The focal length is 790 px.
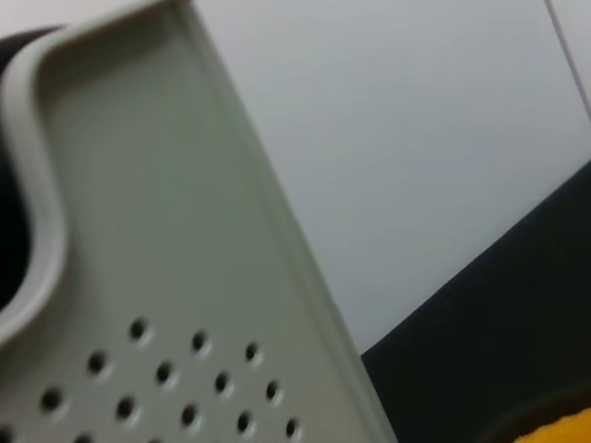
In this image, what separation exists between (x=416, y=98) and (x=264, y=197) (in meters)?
0.266

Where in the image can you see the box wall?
(171,343)

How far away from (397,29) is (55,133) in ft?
1.027

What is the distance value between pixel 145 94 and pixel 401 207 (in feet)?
0.935

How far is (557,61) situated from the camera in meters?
0.460

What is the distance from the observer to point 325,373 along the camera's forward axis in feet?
0.611

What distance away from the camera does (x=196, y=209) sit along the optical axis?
15.6 cm

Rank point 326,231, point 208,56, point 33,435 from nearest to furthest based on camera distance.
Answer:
point 33,435 < point 208,56 < point 326,231

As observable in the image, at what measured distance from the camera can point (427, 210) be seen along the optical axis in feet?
1.404

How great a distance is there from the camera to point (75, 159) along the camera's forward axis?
133 millimetres

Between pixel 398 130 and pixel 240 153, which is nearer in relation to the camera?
pixel 240 153

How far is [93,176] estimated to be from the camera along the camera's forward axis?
0.136 meters

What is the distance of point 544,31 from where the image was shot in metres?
0.456

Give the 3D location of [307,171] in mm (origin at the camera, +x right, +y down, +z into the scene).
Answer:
(6, -25, 399)

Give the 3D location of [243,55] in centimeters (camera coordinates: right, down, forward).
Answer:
(-2.5, -8.1, 38.3)

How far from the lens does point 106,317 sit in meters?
0.135

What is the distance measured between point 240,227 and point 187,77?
1.29 inches

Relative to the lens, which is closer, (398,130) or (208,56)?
(208,56)
